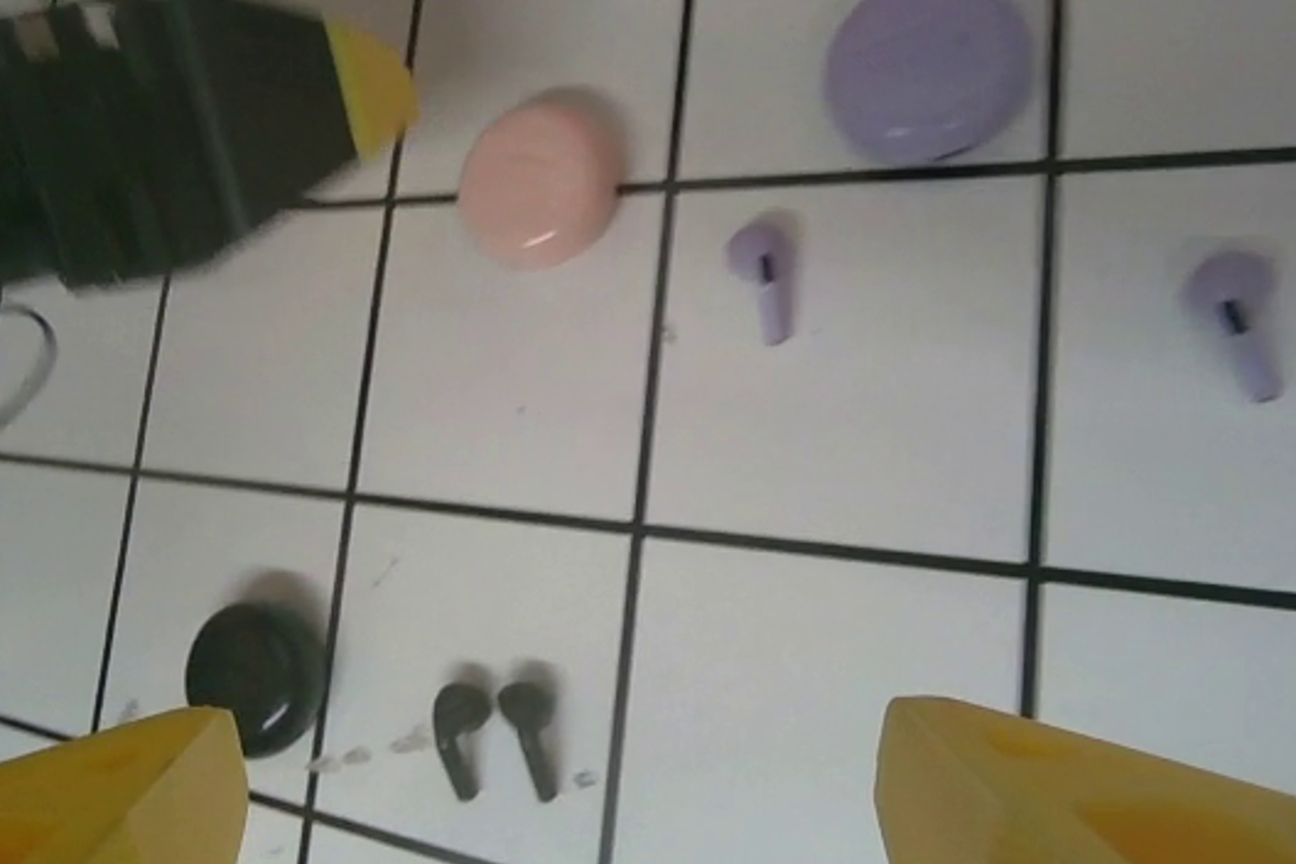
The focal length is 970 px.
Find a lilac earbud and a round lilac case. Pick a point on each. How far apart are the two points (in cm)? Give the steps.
Lilac earbud: at (759, 251), depth ≈ 25.7 cm
Round lilac case: at (933, 55), depth ≈ 23.9 cm
Offset across the image ≈ 6.1 cm
Depth offset = 25.7 - 23.9 = 1.8 cm
Total distance = √(offset across the image² + depth offset²) = √(6.1² + 1.8²) = 6.4 cm
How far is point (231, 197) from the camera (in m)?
0.209
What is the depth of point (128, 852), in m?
0.070
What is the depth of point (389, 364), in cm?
31.9
